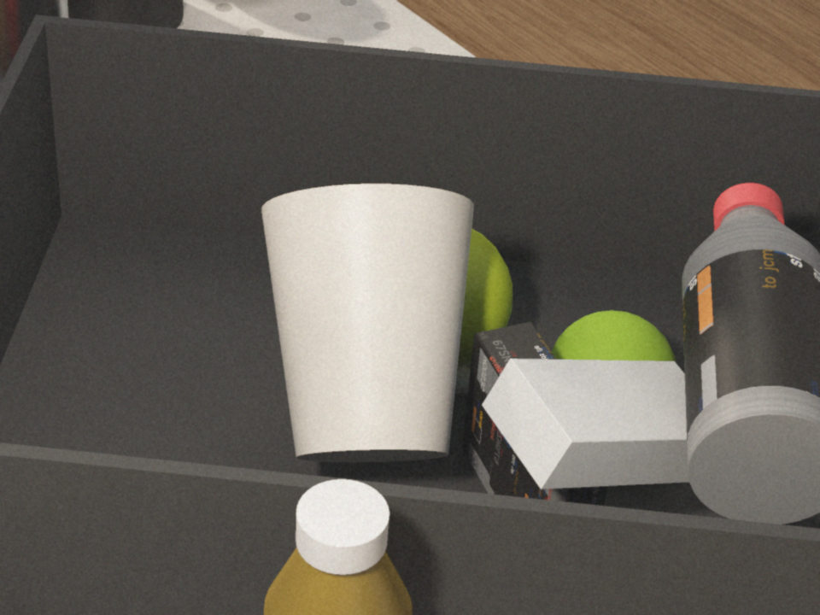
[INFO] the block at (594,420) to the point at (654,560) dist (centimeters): 6.7
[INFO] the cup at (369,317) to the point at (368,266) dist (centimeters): 2.1
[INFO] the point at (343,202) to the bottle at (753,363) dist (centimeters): 17.5
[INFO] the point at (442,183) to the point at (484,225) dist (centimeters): 3.4
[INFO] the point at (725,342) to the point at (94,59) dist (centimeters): 36.2
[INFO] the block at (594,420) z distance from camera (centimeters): 67.4
